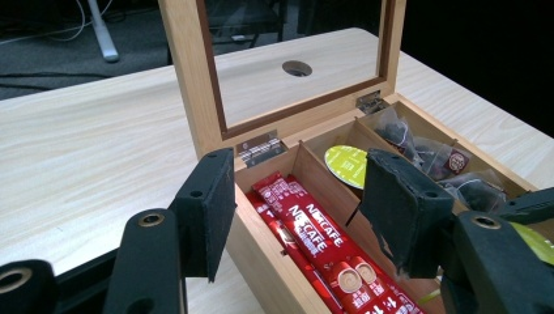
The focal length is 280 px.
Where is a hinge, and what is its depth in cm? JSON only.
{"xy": [261, 147], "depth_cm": 22.5}
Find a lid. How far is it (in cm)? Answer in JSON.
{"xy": [276, 88], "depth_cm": 22.7}
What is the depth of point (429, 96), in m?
0.462
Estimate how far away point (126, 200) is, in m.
0.259
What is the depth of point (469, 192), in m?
0.236
